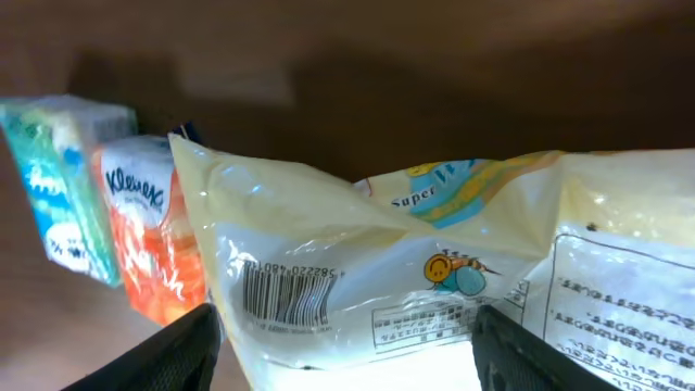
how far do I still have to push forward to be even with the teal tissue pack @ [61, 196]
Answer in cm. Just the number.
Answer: 6.2
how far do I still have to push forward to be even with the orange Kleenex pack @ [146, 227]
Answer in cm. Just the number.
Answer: 4.1
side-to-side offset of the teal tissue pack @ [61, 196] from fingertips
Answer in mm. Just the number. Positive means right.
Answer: -121
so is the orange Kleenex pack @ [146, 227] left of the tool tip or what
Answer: Yes
